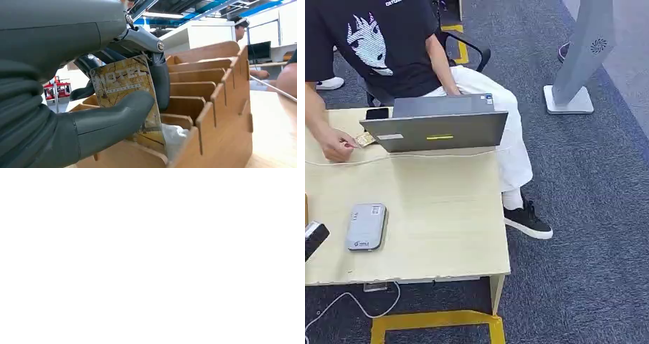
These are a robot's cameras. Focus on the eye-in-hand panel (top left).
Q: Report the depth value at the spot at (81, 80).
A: 128.8 centimetres
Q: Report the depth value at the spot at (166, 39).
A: 54.8 centimetres
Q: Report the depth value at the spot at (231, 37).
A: 44.0 centimetres
